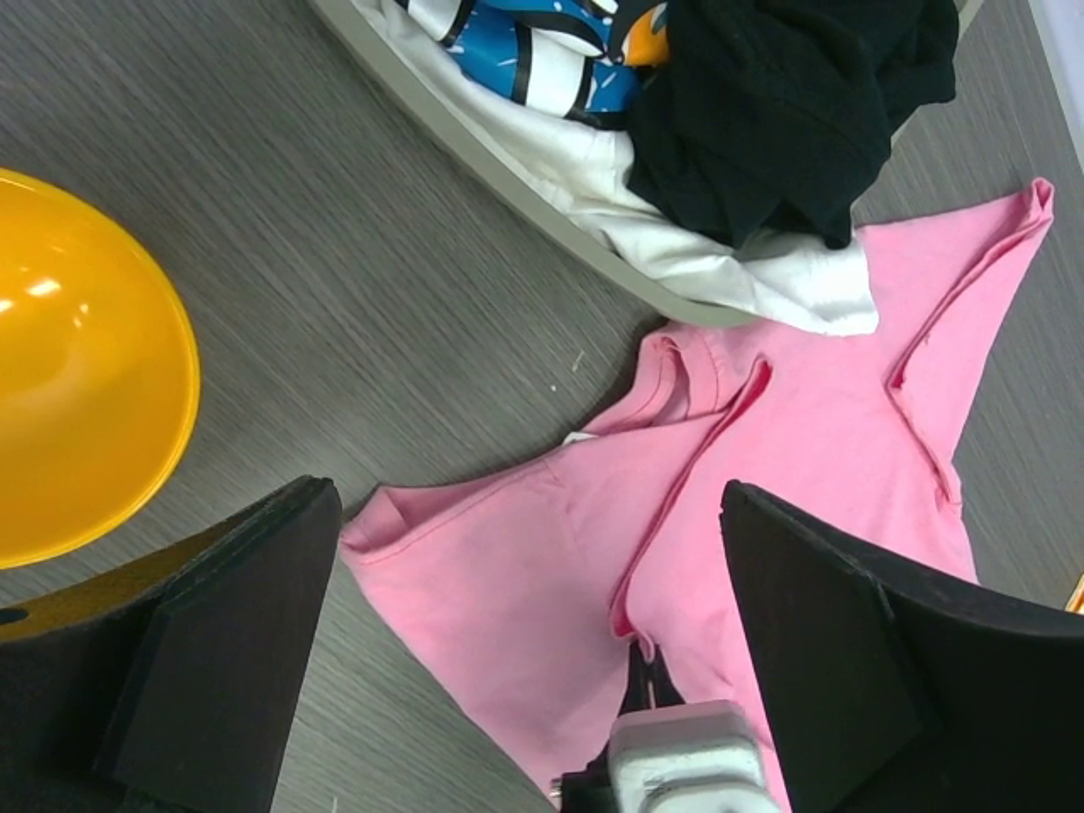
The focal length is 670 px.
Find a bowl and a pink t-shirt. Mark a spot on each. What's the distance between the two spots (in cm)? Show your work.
Bowl: pixel (99, 359), depth: about 22.5 cm
Pink t-shirt: pixel (517, 576), depth: about 31.4 cm
Offset across the image: about 17.0 cm
Depth offset = 31.4 - 22.5 = 8.9 cm
Distance = sqrt(offset across the image^2 + depth offset^2) = sqrt(17.0^2 + 8.9^2) = 19.2 cm
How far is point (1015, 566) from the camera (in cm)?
50.4
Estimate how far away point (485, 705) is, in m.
0.326
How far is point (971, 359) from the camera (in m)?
0.430
